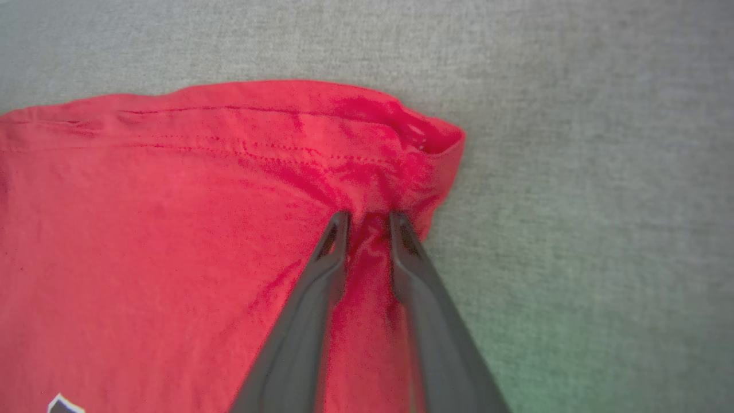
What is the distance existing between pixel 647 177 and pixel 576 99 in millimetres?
30

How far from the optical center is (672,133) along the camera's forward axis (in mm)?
75

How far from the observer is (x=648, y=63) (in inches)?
3.04

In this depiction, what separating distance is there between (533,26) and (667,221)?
0.232 ft

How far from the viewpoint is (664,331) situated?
0.074 m

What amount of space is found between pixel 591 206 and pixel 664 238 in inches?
0.81

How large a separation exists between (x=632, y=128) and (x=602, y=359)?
0.070m

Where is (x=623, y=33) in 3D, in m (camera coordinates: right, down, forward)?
(0.077, -0.051, 0.079)

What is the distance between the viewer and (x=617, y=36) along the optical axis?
0.261 feet

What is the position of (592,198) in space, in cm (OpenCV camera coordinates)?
(6.8, -0.1, 8.2)

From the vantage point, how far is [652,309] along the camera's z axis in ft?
0.250

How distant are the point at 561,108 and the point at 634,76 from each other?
0.022 metres

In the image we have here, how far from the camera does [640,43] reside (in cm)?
7.8

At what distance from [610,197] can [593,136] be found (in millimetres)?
19

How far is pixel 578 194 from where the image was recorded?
0.082 meters

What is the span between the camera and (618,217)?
80 millimetres

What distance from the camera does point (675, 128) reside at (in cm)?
7.5

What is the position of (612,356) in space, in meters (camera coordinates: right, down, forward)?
(0.074, 0.046, 0.080)
